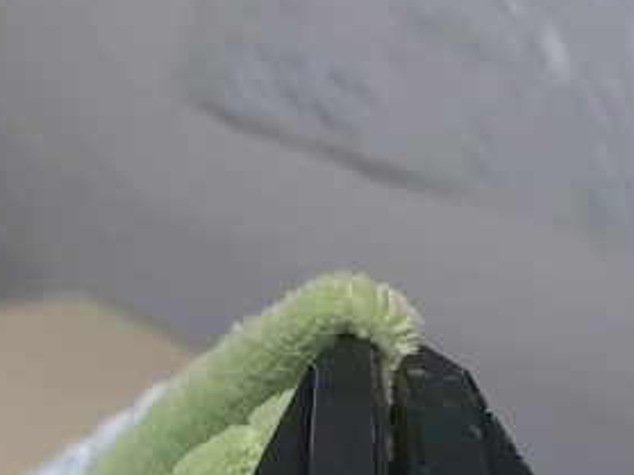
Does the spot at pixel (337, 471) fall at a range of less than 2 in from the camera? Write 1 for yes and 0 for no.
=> 0
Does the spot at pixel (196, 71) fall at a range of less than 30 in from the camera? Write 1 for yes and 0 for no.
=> 0
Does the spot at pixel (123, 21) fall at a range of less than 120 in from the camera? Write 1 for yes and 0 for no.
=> 1
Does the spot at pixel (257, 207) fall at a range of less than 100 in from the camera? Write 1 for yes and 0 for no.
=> 1
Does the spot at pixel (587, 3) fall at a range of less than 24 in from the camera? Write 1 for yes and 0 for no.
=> 0
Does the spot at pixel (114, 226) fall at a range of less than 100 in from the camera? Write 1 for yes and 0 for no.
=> 1
